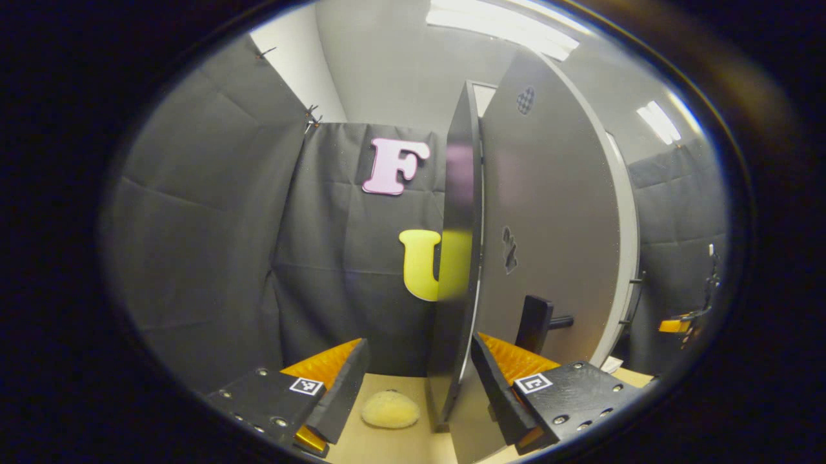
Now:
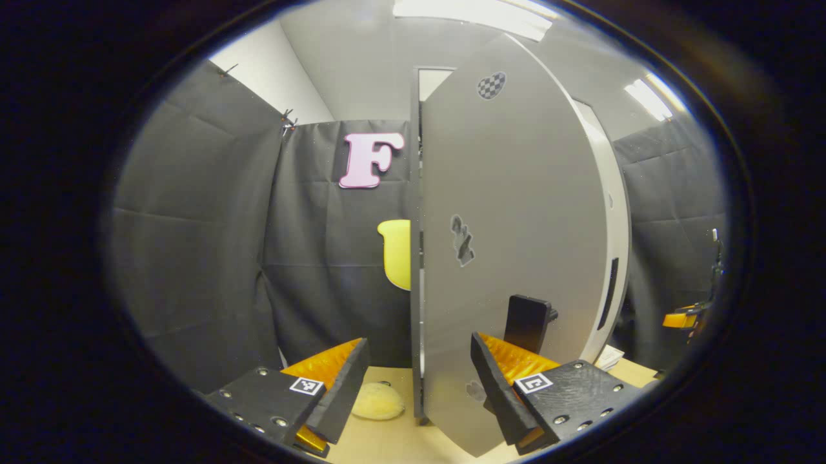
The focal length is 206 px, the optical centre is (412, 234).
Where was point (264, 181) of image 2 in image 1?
[284, 176]
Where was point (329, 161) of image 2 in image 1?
[353, 163]
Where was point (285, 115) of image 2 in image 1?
[310, 110]
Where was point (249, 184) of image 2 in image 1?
[268, 177]
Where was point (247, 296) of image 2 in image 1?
[254, 296]
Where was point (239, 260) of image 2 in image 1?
[250, 256]
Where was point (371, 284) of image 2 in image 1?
[387, 292]
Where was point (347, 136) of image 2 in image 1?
[374, 140]
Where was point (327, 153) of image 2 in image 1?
[351, 154]
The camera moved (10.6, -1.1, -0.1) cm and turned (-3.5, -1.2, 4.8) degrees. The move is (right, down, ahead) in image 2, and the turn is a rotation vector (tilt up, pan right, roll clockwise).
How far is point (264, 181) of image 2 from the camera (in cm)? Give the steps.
Same point in image 1: (284, 176)
Lens distortion: too large to triangulate
Depth by eye ≈ 72.9 cm
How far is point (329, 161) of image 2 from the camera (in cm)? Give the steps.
Same point in image 1: (353, 163)
Lens distortion: too large to triangulate
Depth by eye ≈ 86.9 cm
